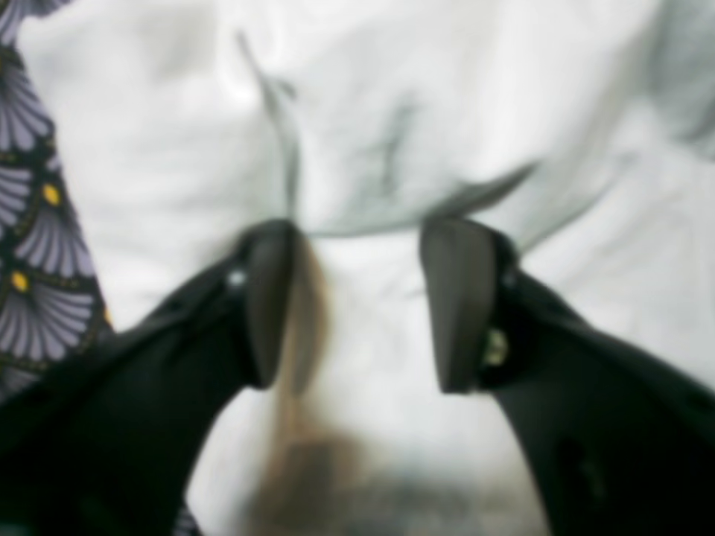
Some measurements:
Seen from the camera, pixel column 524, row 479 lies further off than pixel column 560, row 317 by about 5.1 centimetres.
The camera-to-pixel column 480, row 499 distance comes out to 12.7 centimetres.
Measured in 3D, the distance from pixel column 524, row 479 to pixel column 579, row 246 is 7.5 centimetres.
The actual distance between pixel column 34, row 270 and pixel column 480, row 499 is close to 15.3 centimetres.
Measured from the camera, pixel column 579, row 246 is 10.9 centimetres away.
